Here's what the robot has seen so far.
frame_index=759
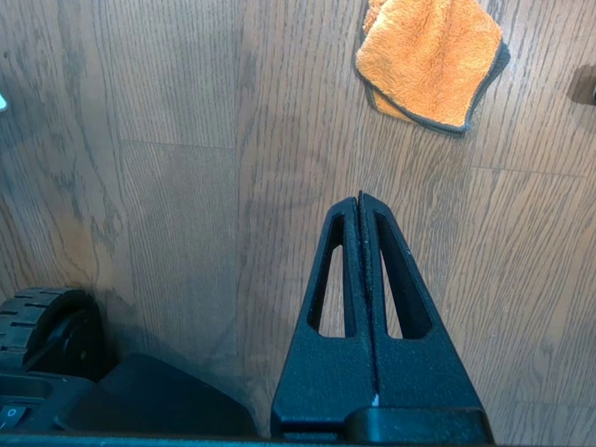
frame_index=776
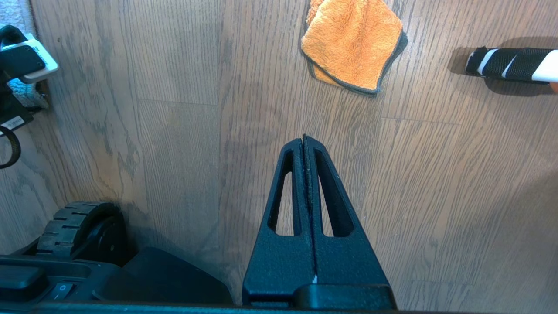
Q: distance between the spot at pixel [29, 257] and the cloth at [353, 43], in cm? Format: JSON {"answer_cm": 50.2}
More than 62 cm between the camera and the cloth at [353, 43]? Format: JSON {"answer": false}
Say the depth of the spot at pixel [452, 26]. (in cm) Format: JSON {"answer_cm": 38.0}
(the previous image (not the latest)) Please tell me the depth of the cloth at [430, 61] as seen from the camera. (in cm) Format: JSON {"answer_cm": 35.5}
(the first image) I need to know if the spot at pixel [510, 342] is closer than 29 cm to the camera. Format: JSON {"answer": false}
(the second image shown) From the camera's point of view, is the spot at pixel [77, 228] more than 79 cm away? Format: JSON {"answer": false}
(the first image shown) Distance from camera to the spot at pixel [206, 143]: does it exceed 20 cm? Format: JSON {"answer": true}
